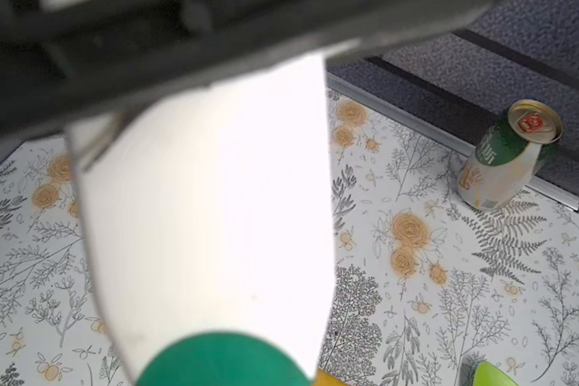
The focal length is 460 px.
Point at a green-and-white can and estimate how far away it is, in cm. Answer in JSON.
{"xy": [521, 143], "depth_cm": 46.1}
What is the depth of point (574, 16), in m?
0.484
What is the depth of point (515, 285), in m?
0.510
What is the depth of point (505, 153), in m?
0.477
